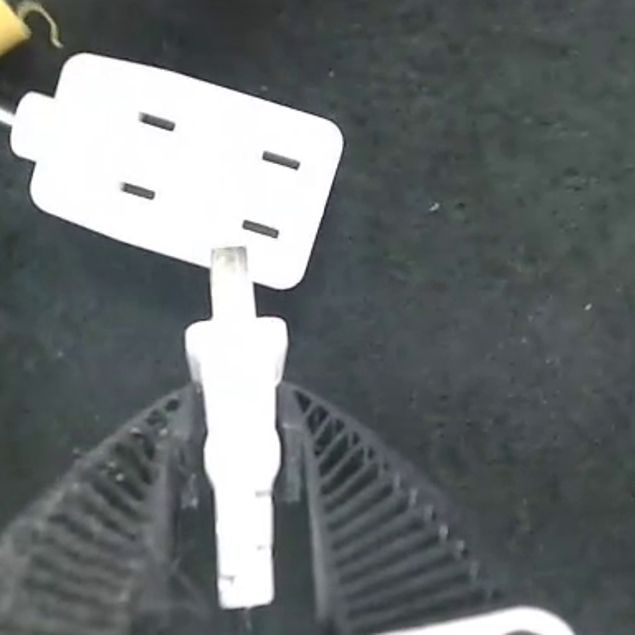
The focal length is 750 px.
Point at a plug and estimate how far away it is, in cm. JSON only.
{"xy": [235, 362], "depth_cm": 12.1}
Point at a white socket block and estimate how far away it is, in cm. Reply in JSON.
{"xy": [184, 174], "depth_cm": 12.8}
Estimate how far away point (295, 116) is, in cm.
12.7
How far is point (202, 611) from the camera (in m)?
0.151
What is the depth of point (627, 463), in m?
0.151
